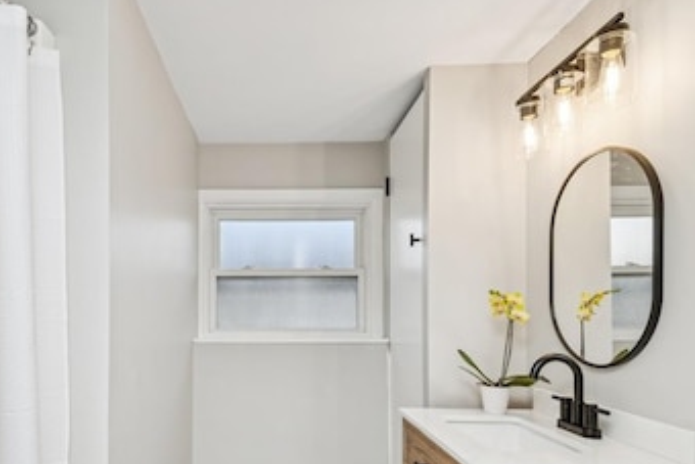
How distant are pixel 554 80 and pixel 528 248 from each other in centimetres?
64

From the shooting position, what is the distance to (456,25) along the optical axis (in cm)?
196

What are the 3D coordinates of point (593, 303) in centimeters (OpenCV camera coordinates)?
(75, 24, 167)

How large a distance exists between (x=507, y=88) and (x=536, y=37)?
219 mm

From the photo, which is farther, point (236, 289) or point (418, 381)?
point (236, 289)

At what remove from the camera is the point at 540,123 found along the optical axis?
202 centimetres

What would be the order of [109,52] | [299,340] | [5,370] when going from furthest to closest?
[299,340], [109,52], [5,370]

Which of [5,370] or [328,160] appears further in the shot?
[328,160]

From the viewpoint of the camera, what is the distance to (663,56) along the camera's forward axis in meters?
1.55

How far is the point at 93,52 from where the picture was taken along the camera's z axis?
1.29 metres

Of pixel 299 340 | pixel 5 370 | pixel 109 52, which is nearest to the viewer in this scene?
pixel 5 370

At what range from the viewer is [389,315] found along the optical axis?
9.07 feet

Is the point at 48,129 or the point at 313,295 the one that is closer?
the point at 48,129

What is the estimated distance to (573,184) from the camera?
73.1 inches

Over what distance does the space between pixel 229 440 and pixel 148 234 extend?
1.46m

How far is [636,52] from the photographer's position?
1.65 meters

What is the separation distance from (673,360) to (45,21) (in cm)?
184

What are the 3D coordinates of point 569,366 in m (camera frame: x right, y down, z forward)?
(0.70, 0.45, 1.68)

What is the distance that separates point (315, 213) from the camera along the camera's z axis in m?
2.98

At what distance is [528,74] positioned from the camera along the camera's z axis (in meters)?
2.26

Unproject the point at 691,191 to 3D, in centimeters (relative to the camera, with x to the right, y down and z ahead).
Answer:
(83, -8, 140)

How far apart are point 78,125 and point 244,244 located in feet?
5.65

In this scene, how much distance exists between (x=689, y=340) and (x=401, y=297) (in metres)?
1.31
